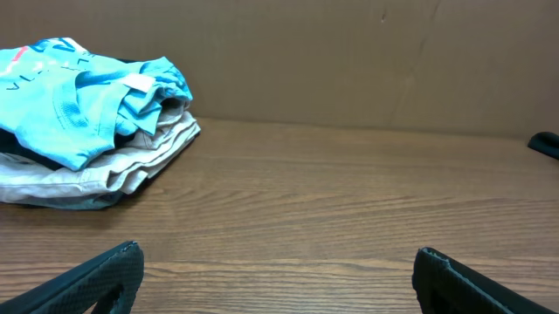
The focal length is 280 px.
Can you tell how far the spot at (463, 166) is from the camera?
56 centimeters.
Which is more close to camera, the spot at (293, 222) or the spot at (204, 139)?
The spot at (293, 222).
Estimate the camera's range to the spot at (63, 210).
33 centimeters.
